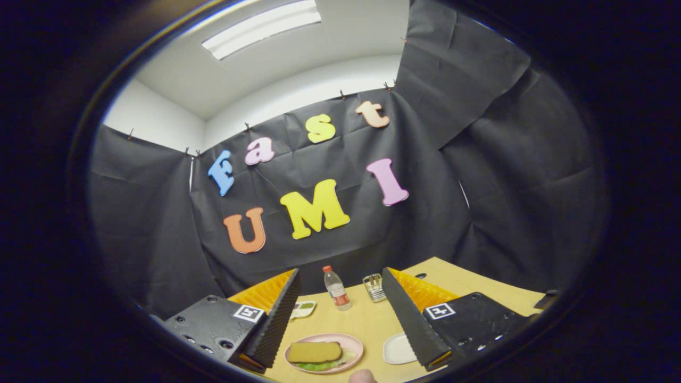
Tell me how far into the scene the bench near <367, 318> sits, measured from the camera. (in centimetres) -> About 42.2 cm.
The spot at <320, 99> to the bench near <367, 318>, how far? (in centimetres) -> About 155.6 cm.
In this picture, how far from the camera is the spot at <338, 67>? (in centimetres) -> About 121.4 cm.
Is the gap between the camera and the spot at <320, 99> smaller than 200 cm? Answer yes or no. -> Yes.
